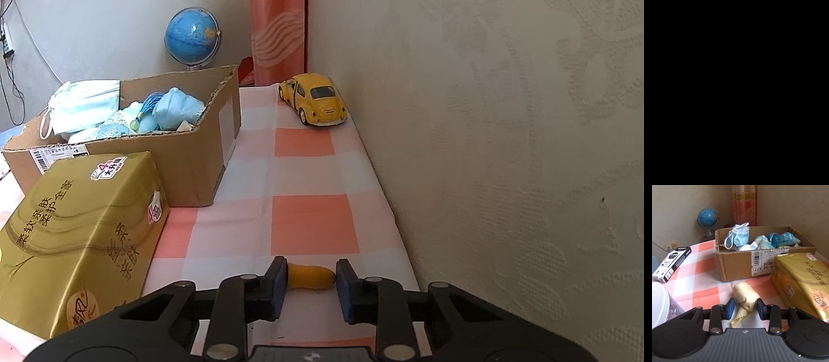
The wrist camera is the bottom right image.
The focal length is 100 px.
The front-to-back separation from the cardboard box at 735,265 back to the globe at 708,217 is 63cm.
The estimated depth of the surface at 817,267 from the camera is 14cm.
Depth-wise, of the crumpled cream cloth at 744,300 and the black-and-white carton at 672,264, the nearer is the crumpled cream cloth.
